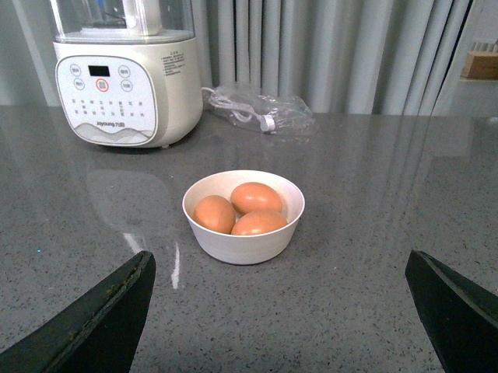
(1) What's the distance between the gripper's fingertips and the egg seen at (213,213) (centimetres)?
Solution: 19.7
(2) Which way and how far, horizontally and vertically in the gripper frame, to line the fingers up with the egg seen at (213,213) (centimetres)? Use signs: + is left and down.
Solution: (4.3, 9.5)
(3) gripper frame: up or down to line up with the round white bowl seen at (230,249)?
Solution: down
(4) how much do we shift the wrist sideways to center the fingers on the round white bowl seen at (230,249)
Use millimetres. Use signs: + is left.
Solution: 25
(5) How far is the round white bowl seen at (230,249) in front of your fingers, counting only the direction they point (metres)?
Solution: 0.132
